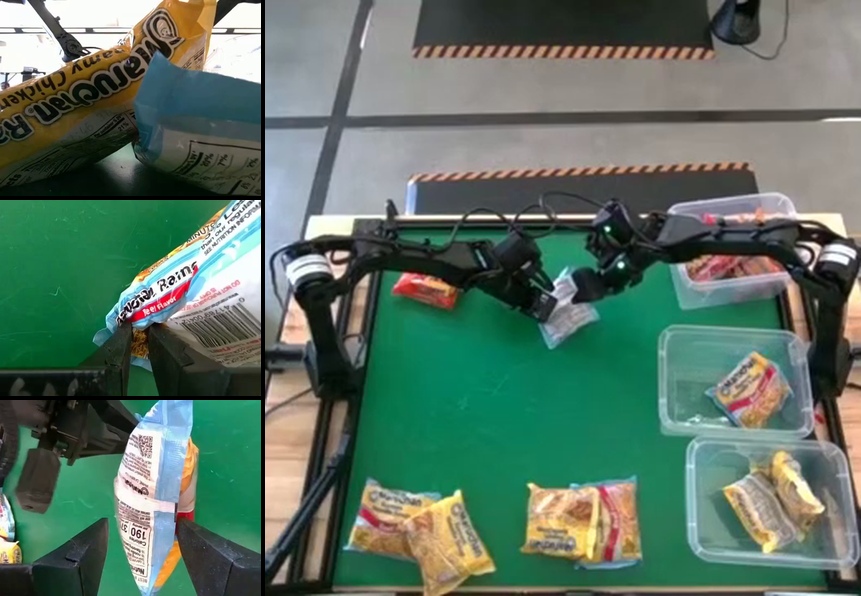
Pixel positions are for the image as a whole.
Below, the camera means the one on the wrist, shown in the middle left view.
Operator: How far apart are the spot at (259, 223) and the spot at (209, 305) in real space, point to point? Measure in centimeters. Format: JSON
Robot: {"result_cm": 3.7}
Operator: what is distance between the blue-and-white packet at (230, 282) and the spot at (256, 304)
Measure in centimeters. Format: JSON
Robot: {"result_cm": 1.4}
Operator: Out of the blue-and-white packet at (230, 282) and the spot at (128, 290), which one is the farther away? Format: JSON
Robot: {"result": "spot at (128, 290)"}
Operator: what is distance of the spot at (218, 329) to the camera
Measure in centimeters. Format: JSON
Robot: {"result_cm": 8.5}
Operator: Not the pixel distance, the real one: how far is the spot at (128, 290) from the spot at (165, 282)? Measure in centimeters. Format: JSON
Robot: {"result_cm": 2.3}
Operator: Who's closer to the camera, the spot at (259, 223) or the spot at (165, 282)? Format: JSON
Robot: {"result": "spot at (259, 223)"}
Operator: How far is it from the spot at (218, 329) over to the spot at (221, 317)? Measure in centimeters. Format: JSON
Robot: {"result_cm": 0.7}
